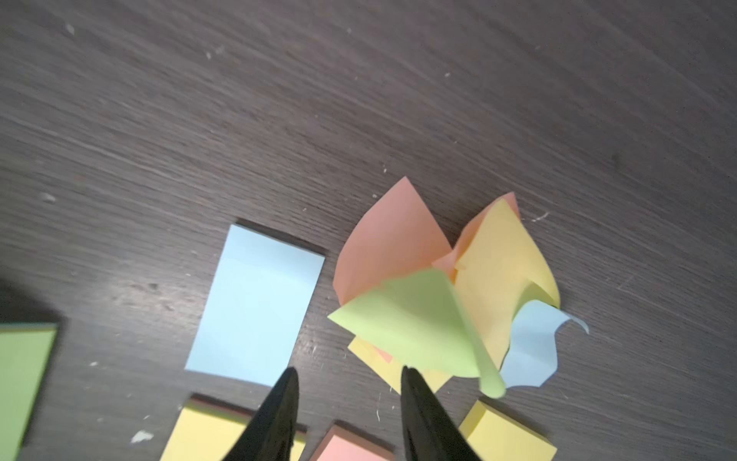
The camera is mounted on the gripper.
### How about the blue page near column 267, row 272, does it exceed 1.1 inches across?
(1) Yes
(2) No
1

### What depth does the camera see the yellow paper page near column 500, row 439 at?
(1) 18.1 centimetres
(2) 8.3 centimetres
1

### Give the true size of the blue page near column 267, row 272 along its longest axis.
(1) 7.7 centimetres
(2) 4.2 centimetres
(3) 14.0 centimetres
1

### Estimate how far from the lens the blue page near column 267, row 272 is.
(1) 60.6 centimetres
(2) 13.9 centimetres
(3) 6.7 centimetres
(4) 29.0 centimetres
2

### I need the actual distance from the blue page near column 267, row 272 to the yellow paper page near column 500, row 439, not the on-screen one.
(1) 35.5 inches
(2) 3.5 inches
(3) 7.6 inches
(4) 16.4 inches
3

